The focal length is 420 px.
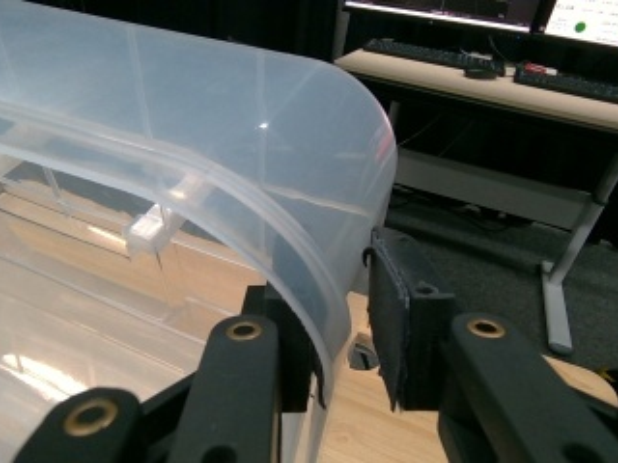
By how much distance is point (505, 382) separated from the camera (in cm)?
5.6

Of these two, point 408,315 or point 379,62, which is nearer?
point 408,315

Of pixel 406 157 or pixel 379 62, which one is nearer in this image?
pixel 379 62

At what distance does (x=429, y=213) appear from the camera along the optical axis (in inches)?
79.04

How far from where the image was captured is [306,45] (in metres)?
1.934

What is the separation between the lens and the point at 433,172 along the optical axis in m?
1.607

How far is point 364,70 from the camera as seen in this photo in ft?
3.552

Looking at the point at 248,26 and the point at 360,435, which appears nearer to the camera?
the point at 360,435

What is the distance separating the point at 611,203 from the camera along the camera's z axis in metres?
1.790

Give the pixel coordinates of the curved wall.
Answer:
(304,193)

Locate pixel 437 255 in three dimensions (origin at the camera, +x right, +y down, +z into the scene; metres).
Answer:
(0.528, 0.099, 1.728)

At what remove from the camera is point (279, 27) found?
1.813m

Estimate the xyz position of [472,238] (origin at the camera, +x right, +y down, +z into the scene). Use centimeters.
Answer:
(72.5, 3.0, 186.6)

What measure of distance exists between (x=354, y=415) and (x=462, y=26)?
137.4cm

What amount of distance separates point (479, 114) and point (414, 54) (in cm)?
35.7

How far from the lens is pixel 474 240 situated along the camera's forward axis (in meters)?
1.849

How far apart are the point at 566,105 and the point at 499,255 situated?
2.880ft

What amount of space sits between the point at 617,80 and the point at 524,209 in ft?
1.620
